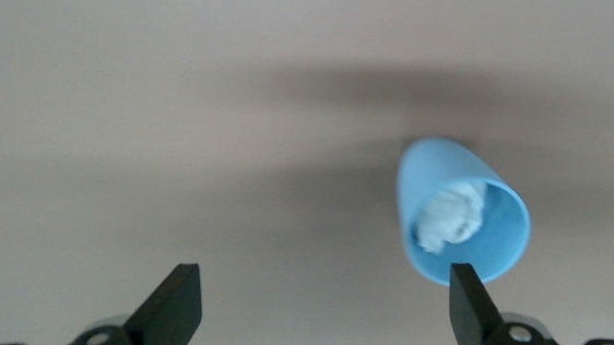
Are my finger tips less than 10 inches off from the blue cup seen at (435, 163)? Yes
